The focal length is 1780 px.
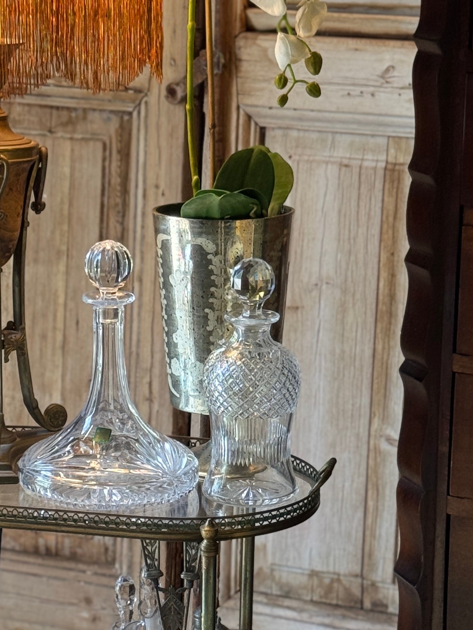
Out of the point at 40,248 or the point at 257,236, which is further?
the point at 40,248

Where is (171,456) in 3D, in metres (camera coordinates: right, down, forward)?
(-0.08, 0.17, 2.10)

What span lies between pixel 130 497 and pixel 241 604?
0.55 m

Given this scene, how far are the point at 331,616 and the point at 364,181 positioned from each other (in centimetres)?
74

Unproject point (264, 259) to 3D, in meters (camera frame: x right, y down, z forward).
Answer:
(0.03, -0.07, 2.14)

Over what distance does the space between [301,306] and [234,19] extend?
487mm

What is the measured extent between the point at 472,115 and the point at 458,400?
36 cm

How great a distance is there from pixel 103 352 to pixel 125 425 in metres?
0.09

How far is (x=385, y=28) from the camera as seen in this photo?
112 inches

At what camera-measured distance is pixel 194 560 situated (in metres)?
2.31

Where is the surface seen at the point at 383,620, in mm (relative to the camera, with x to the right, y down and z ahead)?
(246, 513, 2977)

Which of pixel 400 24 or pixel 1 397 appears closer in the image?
pixel 1 397

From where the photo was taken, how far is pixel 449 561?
2310mm

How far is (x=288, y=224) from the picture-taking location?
2.17 m

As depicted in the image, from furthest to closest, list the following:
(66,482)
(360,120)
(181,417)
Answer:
(360,120) > (181,417) > (66,482)

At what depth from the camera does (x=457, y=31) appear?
2209 mm

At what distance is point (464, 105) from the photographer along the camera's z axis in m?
2.22

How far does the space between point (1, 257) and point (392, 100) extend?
3.01ft

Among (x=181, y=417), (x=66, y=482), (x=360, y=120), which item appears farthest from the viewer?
(x=360, y=120)

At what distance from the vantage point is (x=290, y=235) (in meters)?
2.66

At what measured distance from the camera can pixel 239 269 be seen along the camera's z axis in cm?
204

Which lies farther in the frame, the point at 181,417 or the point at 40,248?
the point at 40,248

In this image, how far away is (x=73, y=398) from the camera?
3.08 metres
